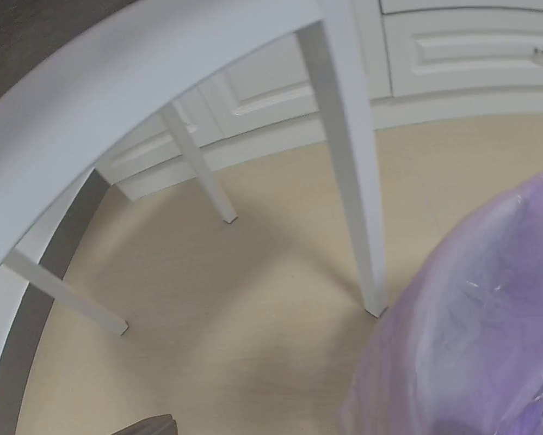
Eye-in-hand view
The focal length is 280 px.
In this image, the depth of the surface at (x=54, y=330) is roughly 616 millimetres.
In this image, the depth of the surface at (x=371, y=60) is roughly 546 millimetres.
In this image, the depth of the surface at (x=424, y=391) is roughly 94 millimetres.
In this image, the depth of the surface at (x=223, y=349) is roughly 406 millimetres.
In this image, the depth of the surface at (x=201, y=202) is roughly 712 millimetres.
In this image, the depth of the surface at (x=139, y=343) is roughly 478 millimetres.
